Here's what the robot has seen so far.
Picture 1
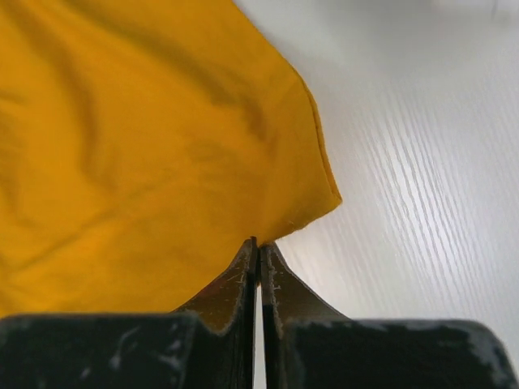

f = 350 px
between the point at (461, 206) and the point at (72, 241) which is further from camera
The point at (72, 241)
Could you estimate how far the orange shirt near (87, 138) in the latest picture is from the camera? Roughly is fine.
249 millimeters
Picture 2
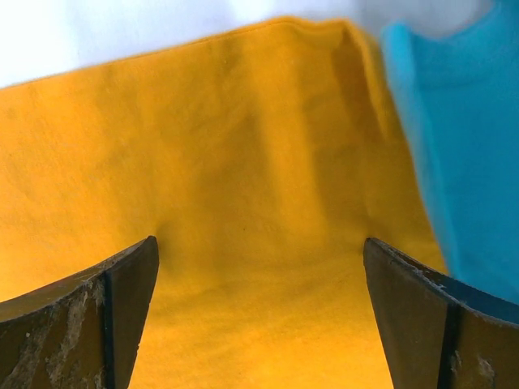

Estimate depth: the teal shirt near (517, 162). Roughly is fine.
138 millimeters
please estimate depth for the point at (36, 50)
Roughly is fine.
142 millimeters
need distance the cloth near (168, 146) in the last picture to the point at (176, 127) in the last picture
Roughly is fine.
9 millimeters
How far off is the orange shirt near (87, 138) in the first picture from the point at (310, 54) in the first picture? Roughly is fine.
163 millimeters
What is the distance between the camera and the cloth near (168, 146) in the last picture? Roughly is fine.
146 millimeters
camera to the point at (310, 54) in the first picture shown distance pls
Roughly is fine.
221 millimeters
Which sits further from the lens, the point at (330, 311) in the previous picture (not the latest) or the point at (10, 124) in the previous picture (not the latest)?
The point at (10, 124) in the previous picture (not the latest)
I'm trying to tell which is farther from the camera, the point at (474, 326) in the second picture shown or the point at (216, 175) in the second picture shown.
The point at (216, 175) in the second picture shown
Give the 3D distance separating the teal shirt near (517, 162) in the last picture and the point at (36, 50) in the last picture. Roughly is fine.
199 millimeters
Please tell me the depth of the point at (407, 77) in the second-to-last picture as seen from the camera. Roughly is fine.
212 millimeters
